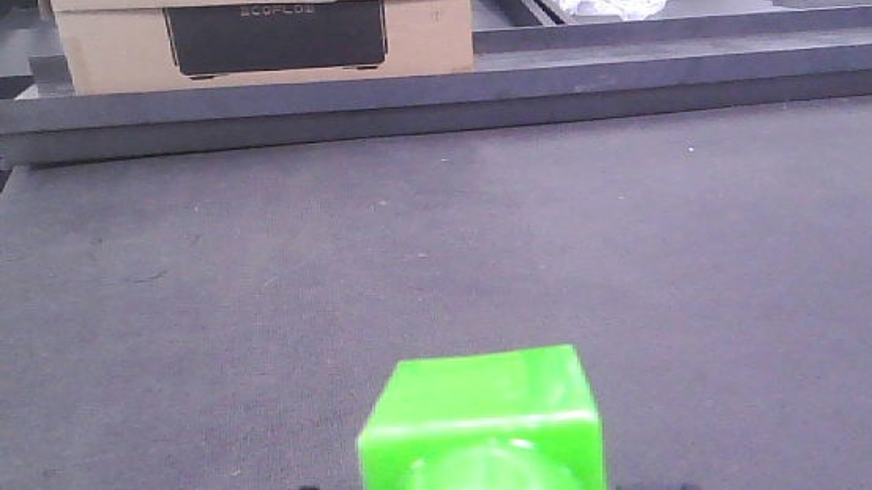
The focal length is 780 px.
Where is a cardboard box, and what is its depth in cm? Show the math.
Location: (137, 32)
Endpoints: (60, 33), (470, 33)
Apparent size = 470 − 60 = 410 px
Actual size ≈ 46.3 cm
Depth = focal length × actual size ÷ apparent size = 780 × 46.3 ÷ 410 = 88.1 cm
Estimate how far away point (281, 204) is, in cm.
86.1
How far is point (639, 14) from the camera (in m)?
1.80
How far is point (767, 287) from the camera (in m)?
0.75
